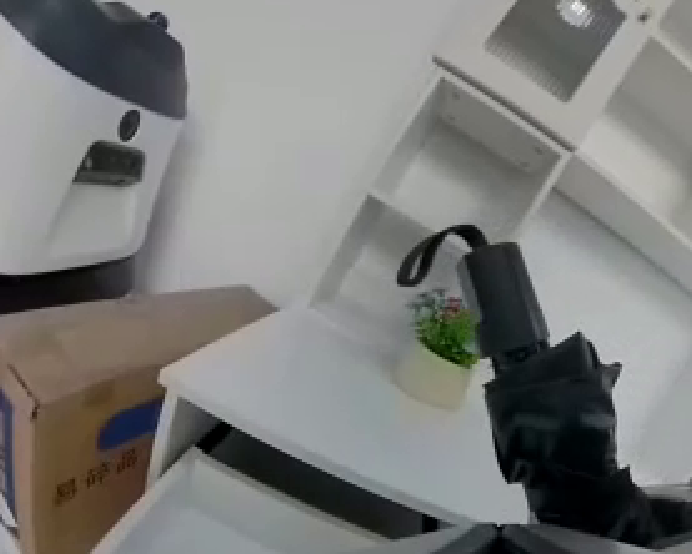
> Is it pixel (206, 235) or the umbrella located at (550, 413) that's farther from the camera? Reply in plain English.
Looking at pixel (206, 235) and the umbrella located at (550, 413), the one further back is pixel (206, 235).
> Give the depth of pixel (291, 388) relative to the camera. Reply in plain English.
The camera is separated from pixel (291, 388) by 45.7 centimetres.
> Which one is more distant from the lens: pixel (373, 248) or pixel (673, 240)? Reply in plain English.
Ranking pixel (373, 248) and pixel (673, 240) by depth, the farther comes out as pixel (373, 248).
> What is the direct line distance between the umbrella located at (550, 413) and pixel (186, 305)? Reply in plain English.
The real-world distance between the umbrella located at (550, 413) and pixel (186, 305) is approximately 70.7 centimetres.
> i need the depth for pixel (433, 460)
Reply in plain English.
The range from the camera to pixel (433, 460) is 42.4 centimetres.
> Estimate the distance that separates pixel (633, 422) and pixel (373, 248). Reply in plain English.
Pixel (633, 422) and pixel (373, 248) are 90.5 centimetres apart.
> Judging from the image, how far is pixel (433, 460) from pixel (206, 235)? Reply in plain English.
distance from pixel (433, 460) to pixel (206, 235) is roughly 83.7 centimetres
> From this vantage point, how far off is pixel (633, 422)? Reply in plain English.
From where the picture was taken, pixel (633, 422) is about 81.6 centimetres away.
